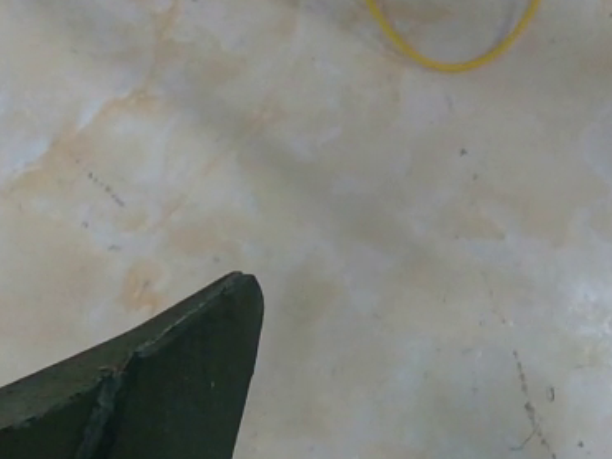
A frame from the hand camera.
**Question:** Estimate the camera's range to the spot at [464, 137]. (in cm) No need to be exact. Format: JSON
**Answer:** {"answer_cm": 22}

**Question:** How far away does the spot at [325, 258] sit from the point where this was shot, in cm? No need to be exact. Format: JSON
**Answer:** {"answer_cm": 22}

**Question:** Please report the distance between the lens and the spot at [309, 45]. (in cm) No need to be exact. Format: JSON
**Answer:** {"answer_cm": 24}

